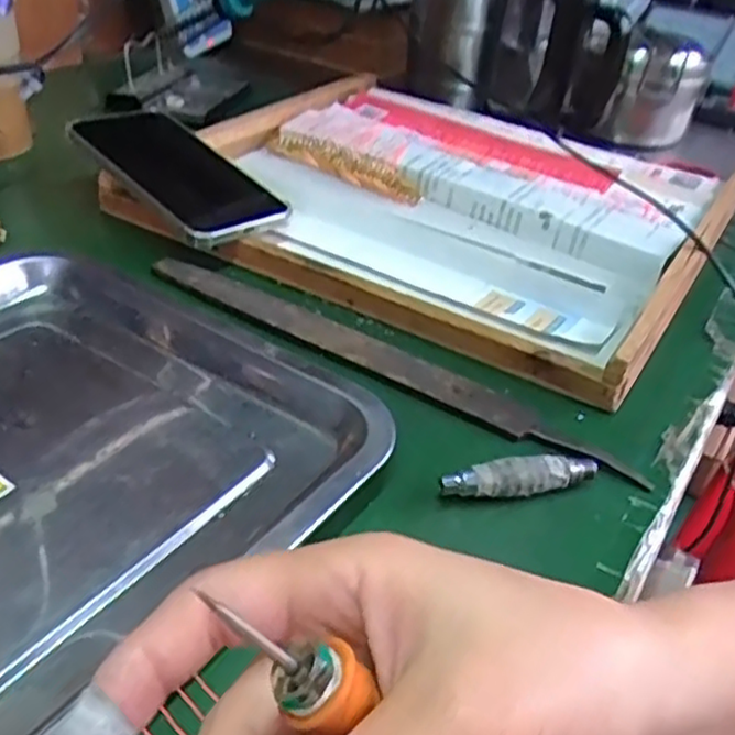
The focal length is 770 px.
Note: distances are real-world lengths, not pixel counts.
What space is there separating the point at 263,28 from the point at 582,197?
508 mm

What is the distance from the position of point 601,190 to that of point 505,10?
0.278 m

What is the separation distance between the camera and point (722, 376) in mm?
432

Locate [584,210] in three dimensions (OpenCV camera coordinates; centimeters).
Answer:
(15.4, -11.1, 54.2)

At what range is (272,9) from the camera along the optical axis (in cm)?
87.9

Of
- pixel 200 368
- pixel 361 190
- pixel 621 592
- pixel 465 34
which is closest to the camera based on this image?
pixel 621 592

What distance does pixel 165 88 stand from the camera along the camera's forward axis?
0.741 metres

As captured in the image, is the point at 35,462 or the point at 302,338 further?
the point at 302,338

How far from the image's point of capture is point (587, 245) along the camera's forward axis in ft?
1.729

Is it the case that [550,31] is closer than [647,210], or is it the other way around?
[647,210]

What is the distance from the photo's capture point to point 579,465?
337 mm

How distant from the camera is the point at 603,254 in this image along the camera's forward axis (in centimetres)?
52.1

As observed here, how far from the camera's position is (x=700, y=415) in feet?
1.302

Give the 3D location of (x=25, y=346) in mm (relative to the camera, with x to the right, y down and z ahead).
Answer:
(-176, -11, 393)

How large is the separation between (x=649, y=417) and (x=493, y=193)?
232 millimetres

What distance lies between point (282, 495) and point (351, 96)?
1.648ft

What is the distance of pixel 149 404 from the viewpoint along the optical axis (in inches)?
14.35

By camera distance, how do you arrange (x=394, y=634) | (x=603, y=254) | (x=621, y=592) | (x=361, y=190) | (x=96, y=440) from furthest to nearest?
(x=361, y=190) → (x=603, y=254) → (x=96, y=440) → (x=621, y=592) → (x=394, y=634)

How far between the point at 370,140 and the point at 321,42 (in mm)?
346

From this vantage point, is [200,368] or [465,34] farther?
[465,34]

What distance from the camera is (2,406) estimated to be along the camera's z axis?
1.153ft

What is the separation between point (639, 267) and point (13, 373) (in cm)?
38.1

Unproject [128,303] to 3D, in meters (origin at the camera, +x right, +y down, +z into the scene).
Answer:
(-0.131, -0.035, 0.420)
